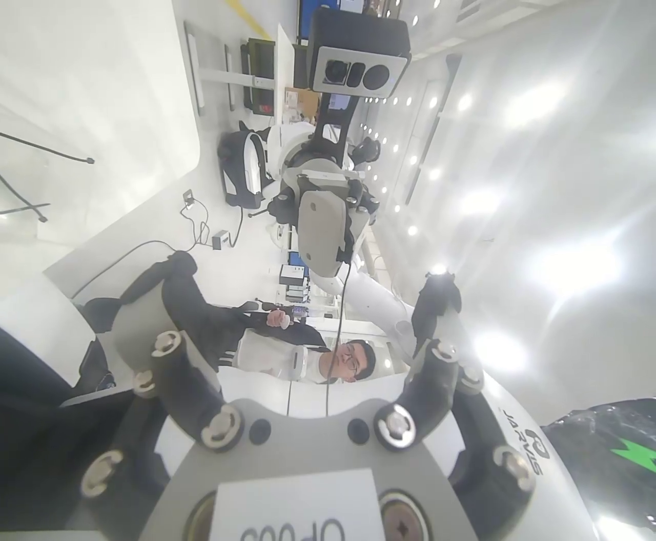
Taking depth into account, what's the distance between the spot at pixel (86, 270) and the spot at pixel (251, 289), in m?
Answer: About 2.5 m.
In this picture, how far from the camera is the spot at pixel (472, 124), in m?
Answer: About 4.3 m.
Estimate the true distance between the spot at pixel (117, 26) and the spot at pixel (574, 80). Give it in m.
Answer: About 5.2 m.
